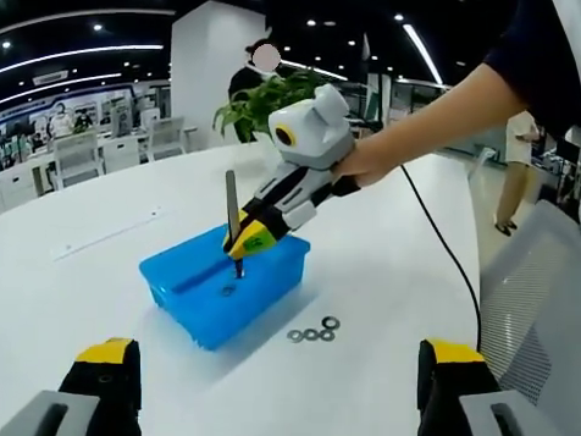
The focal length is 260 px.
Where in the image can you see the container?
[247, 287]

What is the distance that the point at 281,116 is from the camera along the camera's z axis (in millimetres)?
246

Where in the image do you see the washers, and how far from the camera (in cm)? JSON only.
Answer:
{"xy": [311, 332], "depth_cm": 23.9}

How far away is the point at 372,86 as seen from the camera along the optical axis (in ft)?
6.352

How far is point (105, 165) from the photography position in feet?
6.759

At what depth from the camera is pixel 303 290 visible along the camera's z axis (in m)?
0.301

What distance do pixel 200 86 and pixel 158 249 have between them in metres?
3.241

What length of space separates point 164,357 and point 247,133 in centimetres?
71.1

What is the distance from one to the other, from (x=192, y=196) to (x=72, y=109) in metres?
5.549

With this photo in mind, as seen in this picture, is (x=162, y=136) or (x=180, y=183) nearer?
(x=180, y=183)

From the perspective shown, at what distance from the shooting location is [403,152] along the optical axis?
0.870ft

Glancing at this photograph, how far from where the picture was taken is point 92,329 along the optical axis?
7.93 inches

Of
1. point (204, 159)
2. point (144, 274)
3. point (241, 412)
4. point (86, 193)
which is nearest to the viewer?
point (241, 412)

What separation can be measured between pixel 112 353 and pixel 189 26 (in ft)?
13.258

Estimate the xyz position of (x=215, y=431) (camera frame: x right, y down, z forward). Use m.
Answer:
(-0.053, 0.157, 0.135)

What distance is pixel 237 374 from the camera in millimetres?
189

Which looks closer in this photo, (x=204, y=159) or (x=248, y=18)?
(x=204, y=159)

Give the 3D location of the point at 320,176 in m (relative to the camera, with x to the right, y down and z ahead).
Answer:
(0.030, -0.042, 0.256)

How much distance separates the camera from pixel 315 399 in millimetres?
169
